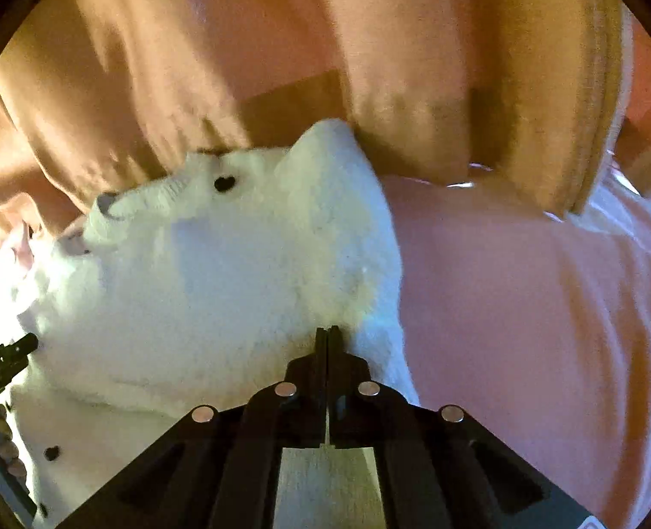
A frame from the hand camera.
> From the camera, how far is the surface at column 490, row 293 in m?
0.137 metres from the camera.
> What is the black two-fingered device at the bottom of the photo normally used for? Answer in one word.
Gripping
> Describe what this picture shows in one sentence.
A black two-fingered gripper is held over a fuzzy white piece of fabric with small dark spots, lying on a pinkish surface in front of draped orange-tan cloth.
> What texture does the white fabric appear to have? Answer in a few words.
Soft and fuzzy
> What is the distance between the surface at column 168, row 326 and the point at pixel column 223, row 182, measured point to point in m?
About 0.131 metres apart.
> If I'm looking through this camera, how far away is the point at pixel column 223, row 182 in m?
That's 0.213 metres.
